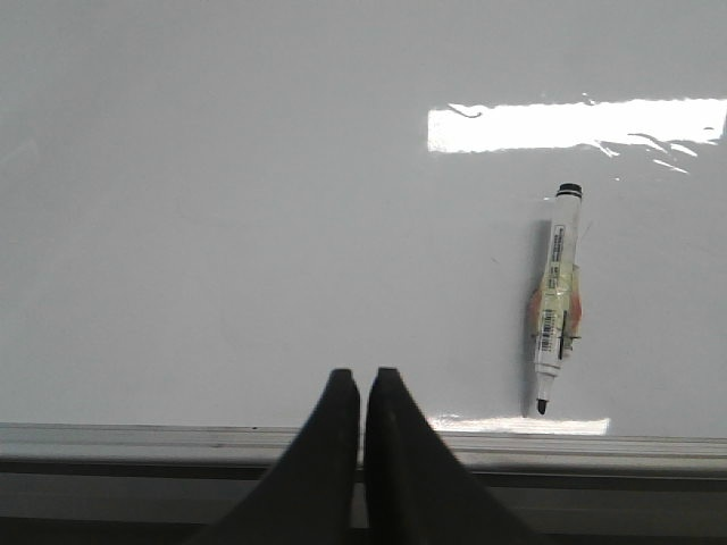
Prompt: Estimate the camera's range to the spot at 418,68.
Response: Measured from the camera, the spot at 418,68 is 0.402 metres away.

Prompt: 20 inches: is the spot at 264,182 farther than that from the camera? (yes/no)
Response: No

